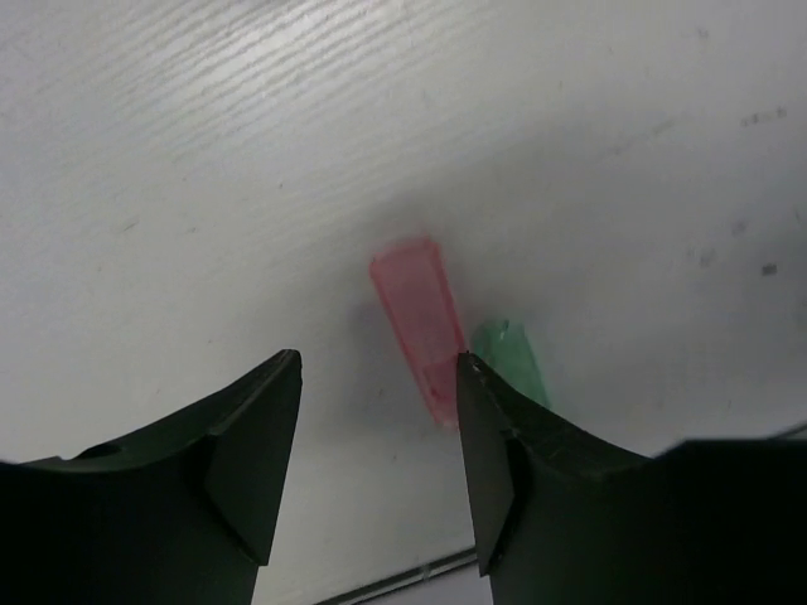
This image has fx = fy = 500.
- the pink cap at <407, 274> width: 2.6 cm.
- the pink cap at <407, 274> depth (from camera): 19.5 cm.
